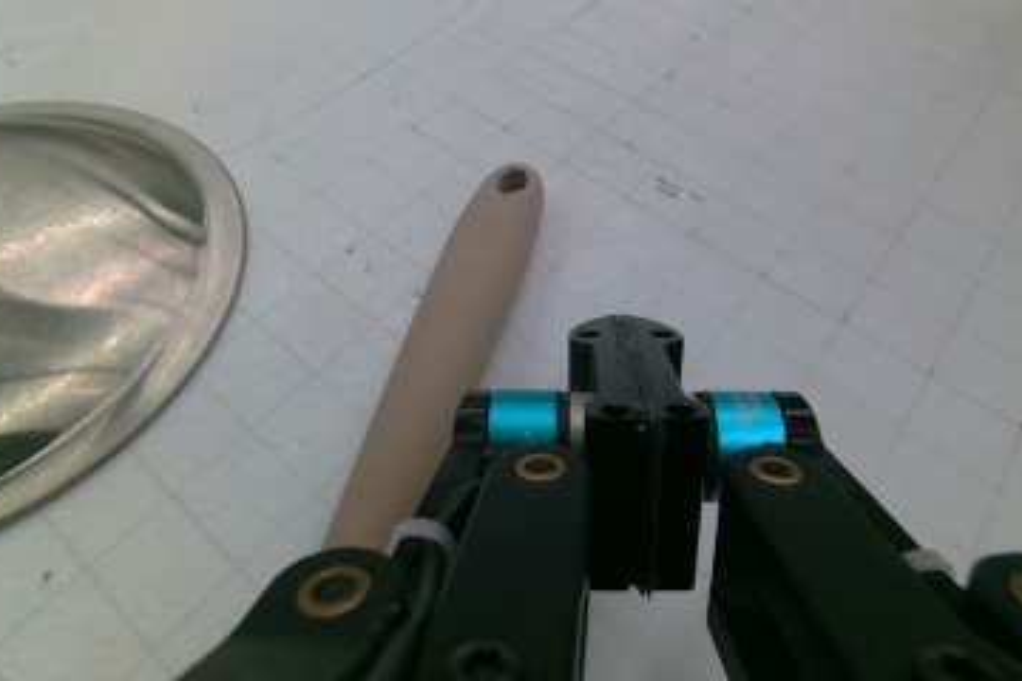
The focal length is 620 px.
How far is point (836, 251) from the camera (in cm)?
17.7
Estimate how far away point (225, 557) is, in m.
0.126
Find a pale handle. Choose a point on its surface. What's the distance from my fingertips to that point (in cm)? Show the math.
Where the fingertips would meet: pixel (612, 381), depth ~ 11.4 cm
Pale handle: pixel (478, 276), depth ~ 15.0 cm
Forward = object depth - fingertip depth = 15.0 - 11.4 = 3.6 cm
Right of the fingertips ~ -2.9 cm
Down from the fingertips ~ -2.3 cm
Total distance = sqrt(forward**2 + right**2 + down**2) = sqrt(3.6**2 + (-2.9)**2 + (-2.3)**2) = 5.2 cm
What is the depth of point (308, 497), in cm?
13.3
